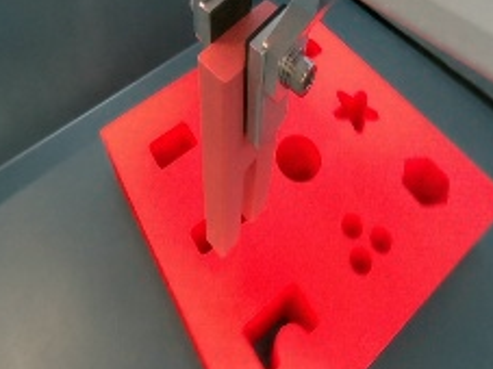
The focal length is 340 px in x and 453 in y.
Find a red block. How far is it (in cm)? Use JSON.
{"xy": [372, 207], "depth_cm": 24.3}
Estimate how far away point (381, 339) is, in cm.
20.2
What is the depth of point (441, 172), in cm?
25.6
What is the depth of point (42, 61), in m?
0.321
